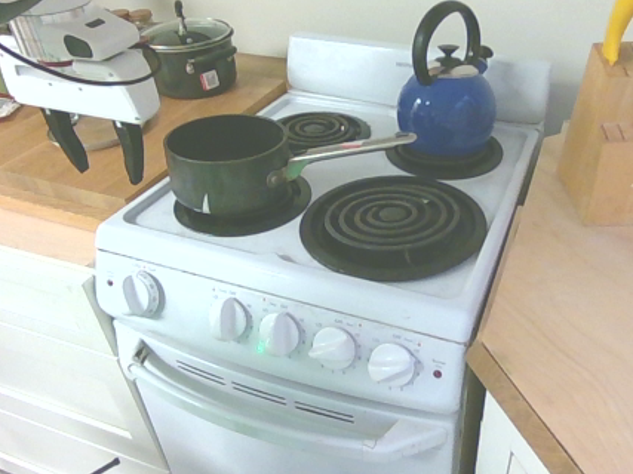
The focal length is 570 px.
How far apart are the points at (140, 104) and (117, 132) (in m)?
0.067
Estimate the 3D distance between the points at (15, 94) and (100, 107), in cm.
12.9
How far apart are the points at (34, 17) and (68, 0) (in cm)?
3.7
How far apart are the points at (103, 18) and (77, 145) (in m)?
0.190
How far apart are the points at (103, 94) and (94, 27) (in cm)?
7.3
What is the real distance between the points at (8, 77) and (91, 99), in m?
0.120
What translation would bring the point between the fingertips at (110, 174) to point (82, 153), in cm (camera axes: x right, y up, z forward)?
-3.7, 2.7, 0.1
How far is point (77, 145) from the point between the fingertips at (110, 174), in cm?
5.3
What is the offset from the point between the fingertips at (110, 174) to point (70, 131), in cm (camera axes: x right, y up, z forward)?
-3.9, 5.2, -2.2
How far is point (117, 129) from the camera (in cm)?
67.3
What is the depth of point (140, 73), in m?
0.630
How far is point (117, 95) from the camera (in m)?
0.632
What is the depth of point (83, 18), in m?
0.609
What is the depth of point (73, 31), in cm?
59.0
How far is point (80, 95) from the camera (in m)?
0.652
